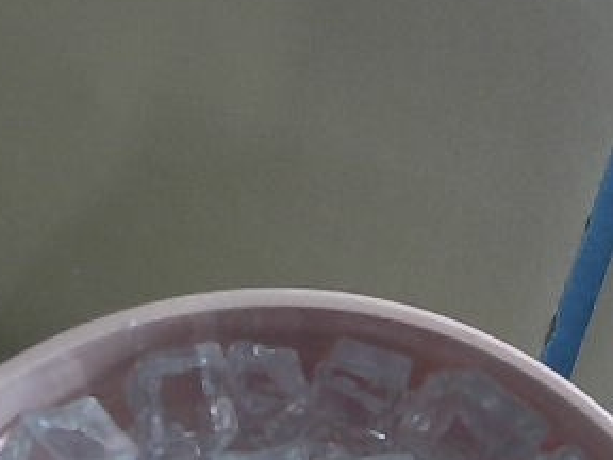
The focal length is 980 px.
quick check: pixel (258, 26) or pixel (81, 375) closer to cam?
(a) pixel (258, 26)
(b) pixel (81, 375)
-> b
quick check: pixel (92, 35) or pixel (371, 337) closer to cam?
(a) pixel (92, 35)
(b) pixel (371, 337)
-> b
quick check: pixel (158, 397) or pixel (60, 209) closer to cam?
(a) pixel (60, 209)
(b) pixel (158, 397)
-> b
depth of pixel (282, 113)
(a) 6.7 inches
(b) 19.7 inches
(c) 11.5 inches
-> c
